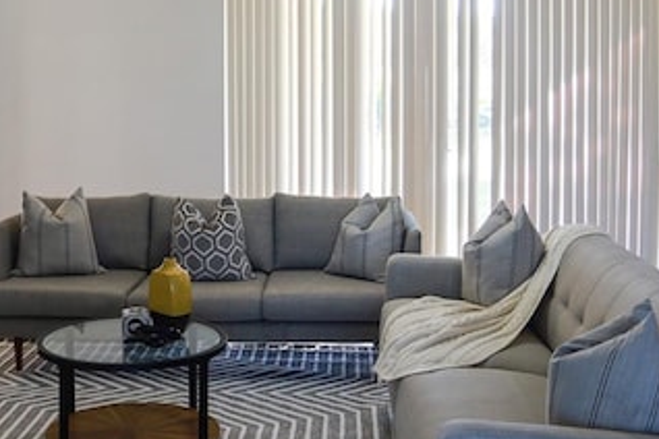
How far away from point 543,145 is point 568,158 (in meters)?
0.18

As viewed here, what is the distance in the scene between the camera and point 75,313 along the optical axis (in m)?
5.81

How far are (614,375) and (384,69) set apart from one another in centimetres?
578

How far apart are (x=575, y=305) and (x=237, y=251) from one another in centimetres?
216

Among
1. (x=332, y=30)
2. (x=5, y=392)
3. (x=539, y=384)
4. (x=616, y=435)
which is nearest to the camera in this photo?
(x=616, y=435)

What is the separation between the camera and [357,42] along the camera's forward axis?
861cm

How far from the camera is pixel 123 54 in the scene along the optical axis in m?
8.65

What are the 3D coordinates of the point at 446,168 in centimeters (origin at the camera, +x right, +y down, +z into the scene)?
(78, -34, 869)

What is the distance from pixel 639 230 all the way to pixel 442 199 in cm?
133

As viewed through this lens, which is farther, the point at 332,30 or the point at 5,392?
the point at 332,30

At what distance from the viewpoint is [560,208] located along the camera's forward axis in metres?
8.71

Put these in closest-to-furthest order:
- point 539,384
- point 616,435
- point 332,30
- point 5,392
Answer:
1. point 616,435
2. point 539,384
3. point 5,392
4. point 332,30

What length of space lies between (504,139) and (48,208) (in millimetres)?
3468

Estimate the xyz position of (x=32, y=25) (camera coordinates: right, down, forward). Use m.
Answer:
(-2.01, -1.31, 8.64)

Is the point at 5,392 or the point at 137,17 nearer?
the point at 5,392

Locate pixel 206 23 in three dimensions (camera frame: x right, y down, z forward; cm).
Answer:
(-83, -131, 863)

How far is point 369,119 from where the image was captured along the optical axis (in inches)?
341

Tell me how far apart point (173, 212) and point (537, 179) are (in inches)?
124

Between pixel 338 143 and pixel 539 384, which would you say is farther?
pixel 338 143

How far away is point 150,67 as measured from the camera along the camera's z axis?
8665mm

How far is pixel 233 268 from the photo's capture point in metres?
6.17

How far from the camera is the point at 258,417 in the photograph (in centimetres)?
518

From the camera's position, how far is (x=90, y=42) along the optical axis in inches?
340
